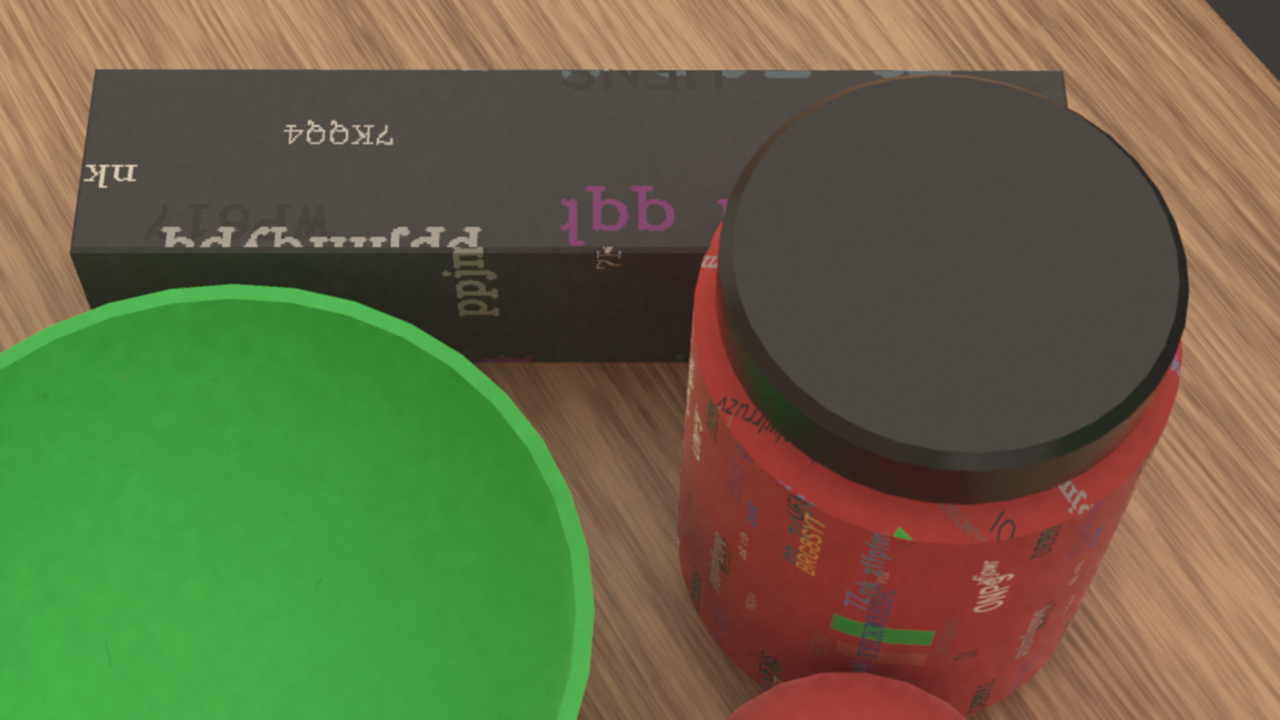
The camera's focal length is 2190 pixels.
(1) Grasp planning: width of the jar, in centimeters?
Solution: 7.5 centimeters
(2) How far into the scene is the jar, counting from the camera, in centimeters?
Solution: 32.3 centimeters
